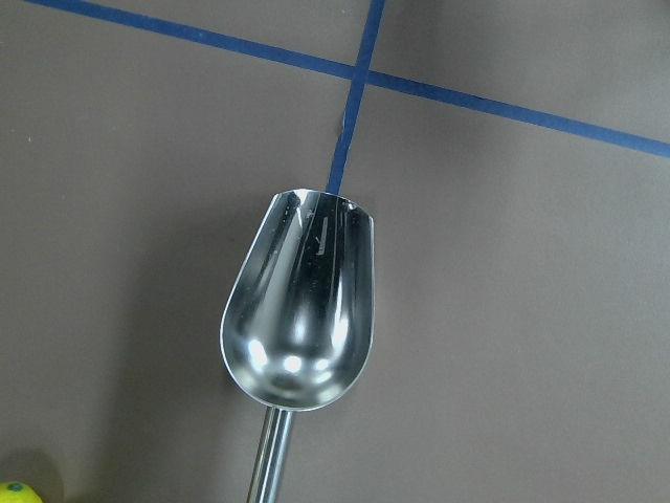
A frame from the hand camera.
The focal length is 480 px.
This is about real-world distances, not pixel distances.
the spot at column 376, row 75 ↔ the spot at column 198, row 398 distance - 0.267m
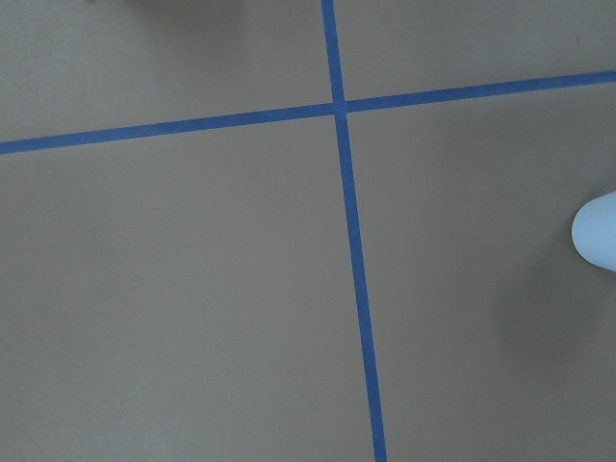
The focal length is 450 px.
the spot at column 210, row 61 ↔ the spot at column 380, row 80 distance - 0.143m
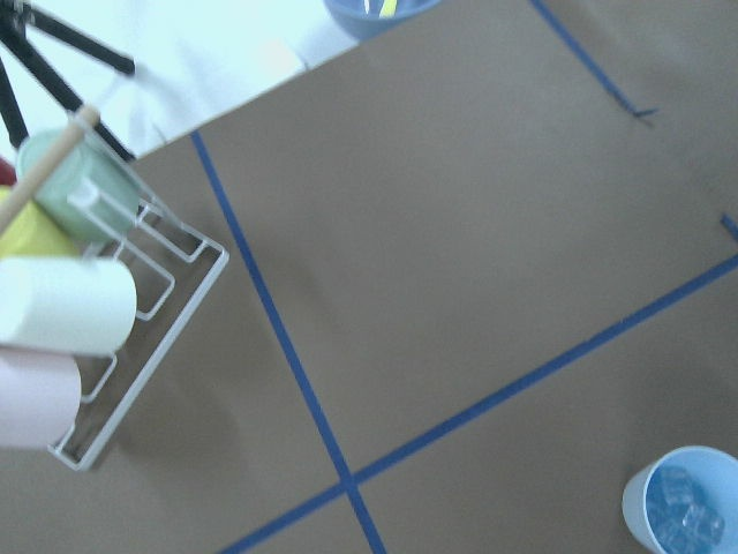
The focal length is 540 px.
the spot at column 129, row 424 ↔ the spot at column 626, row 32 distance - 0.632m
